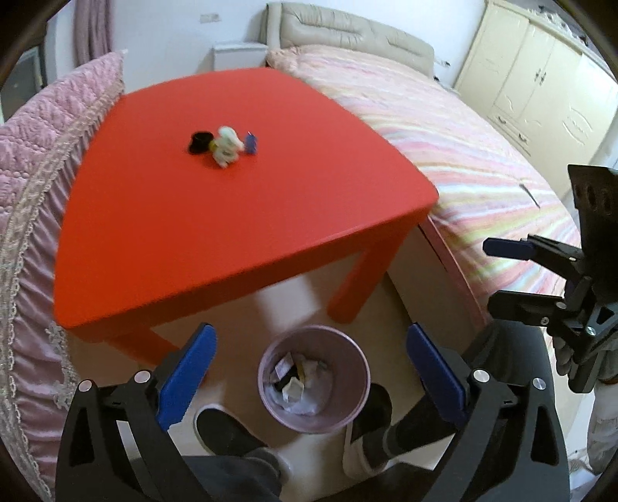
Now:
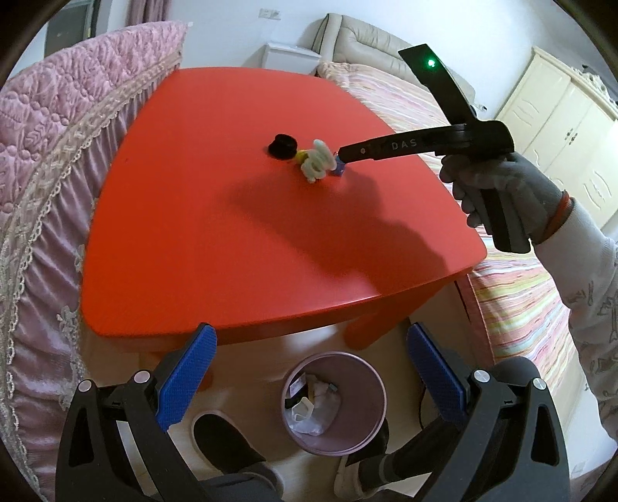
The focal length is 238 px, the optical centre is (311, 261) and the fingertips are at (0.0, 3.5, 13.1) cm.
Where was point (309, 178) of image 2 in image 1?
[220, 164]
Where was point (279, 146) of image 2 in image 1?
[197, 143]
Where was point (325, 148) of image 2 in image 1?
[231, 134]
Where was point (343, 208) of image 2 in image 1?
[264, 181]
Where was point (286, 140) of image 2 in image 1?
[201, 136]
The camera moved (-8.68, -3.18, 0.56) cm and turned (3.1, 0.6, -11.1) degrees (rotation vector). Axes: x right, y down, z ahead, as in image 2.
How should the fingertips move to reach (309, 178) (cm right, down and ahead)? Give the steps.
In image 1: (220, 164)
Lens distortion: too large to triangulate
Depth by eye ≈ 25.6 cm
Right of the camera ≈ -0.3 cm
Down from the camera ≈ -9.3 cm
Offset = (right, down, depth) − fingertips = (-0.3, -9.3, 25.6) − (0.0, 3.5, 13.1) = (-0.3, -12.8, 12.5) cm
Between the fingers? no
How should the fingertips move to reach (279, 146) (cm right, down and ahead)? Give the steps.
In image 1: (197, 143)
Lens distortion: too large to triangulate
Depth by eye ≈ 26.5 cm
Right of the camera ≈ -3.9 cm
Down from the camera ≈ -14.1 cm
Offset = (right, down, depth) − fingertips = (-3.9, -14.1, 26.5) − (0.0, 3.5, 13.1) = (-3.9, -17.6, 13.4) cm
Between the fingers? no
